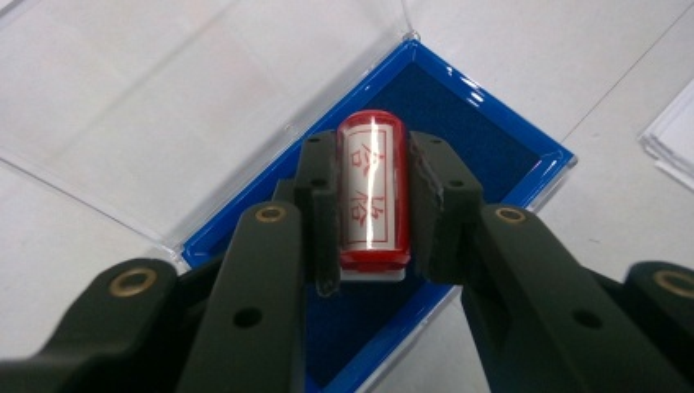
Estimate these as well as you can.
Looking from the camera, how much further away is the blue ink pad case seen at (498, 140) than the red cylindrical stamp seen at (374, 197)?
0.036 m
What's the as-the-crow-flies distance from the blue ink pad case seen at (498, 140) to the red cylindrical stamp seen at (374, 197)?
0.067 m
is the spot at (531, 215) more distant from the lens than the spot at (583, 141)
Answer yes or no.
no
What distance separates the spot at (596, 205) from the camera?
0.140 m
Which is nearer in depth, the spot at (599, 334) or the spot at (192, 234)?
the spot at (599, 334)
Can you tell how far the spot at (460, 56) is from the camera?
0.166 m
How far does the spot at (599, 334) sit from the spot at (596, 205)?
0.111 m
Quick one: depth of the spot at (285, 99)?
0.171 m
